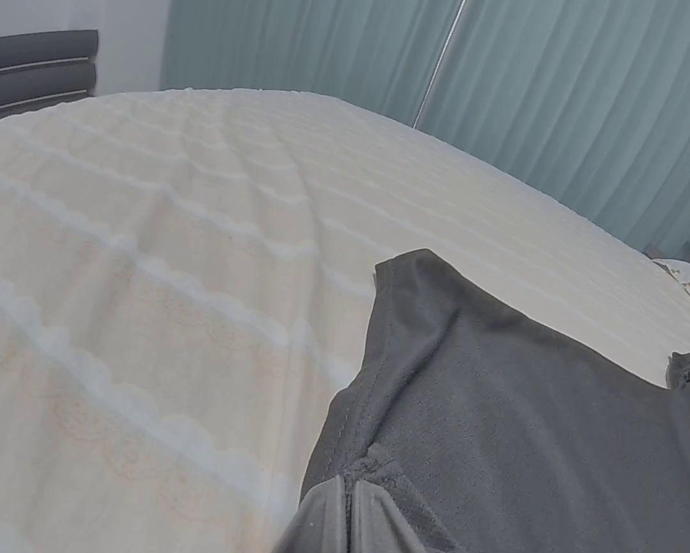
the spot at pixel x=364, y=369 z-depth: 16.7 cm.
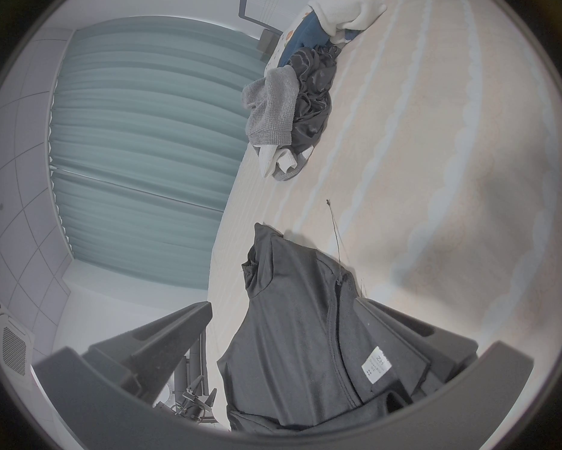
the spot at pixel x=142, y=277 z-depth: 182.6 cm.
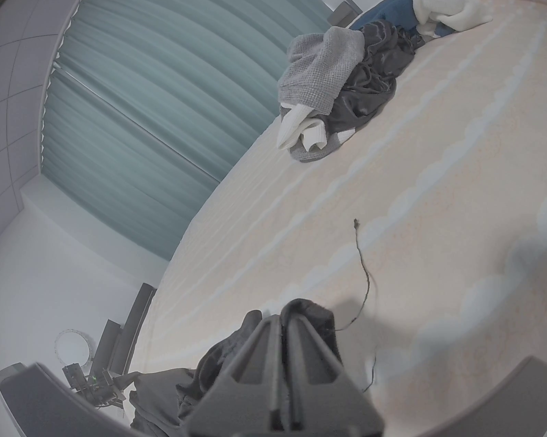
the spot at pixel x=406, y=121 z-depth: 14.0 cm.
